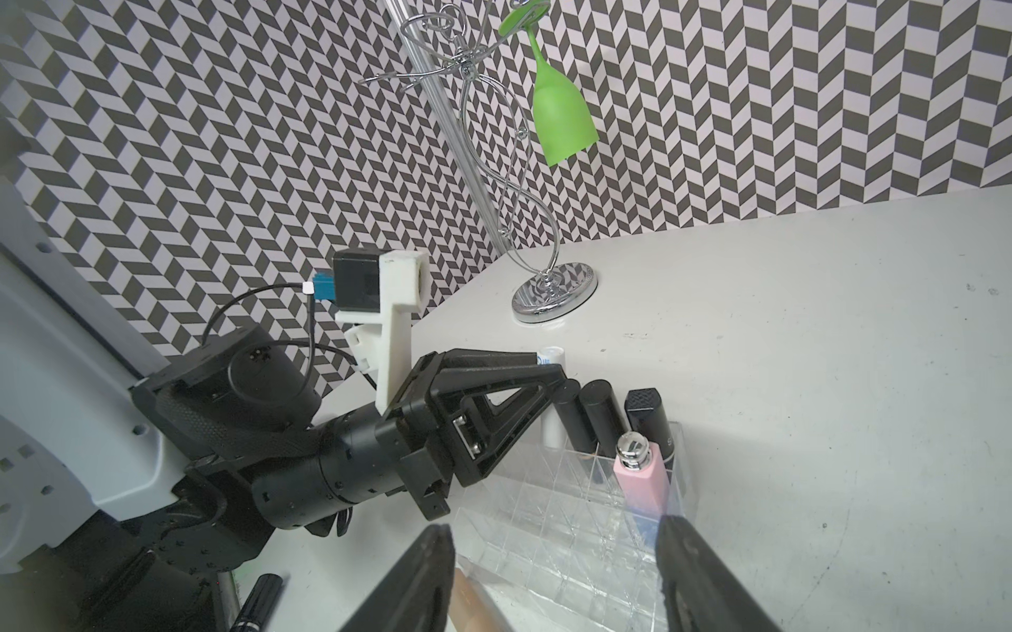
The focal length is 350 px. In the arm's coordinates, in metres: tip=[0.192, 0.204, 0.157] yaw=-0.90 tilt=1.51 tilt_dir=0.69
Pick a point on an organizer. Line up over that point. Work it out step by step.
Organizer: at (553, 545)
Spot straight below the gripper: below the picture
Gap right in the picture ~ -0.044 m
Gap up in the picture ~ 0.090 m
Picture right, in the arm's axes = (cos(yaw), sin(yaw)) = (cos(-0.90), sin(-0.90)) = (0.622, -0.783)
Picture up, in the arm's axes = (-sin(yaw), cos(yaw)) = (0.783, 0.622)
Move = gap right * picture right + gap up * picture up = -0.044 * (0.622, -0.783) + 0.090 * (0.783, 0.622) = (0.043, 0.090) m
New position = tip + move = (0.192, 0.204) + (0.043, 0.090) = (0.235, 0.294) m
Distance to move = sqrt(0.043**2 + 0.090**2) = 0.100 m
Lined up before the move (within 0.02 m)? 0.100 >= 0.02, so no
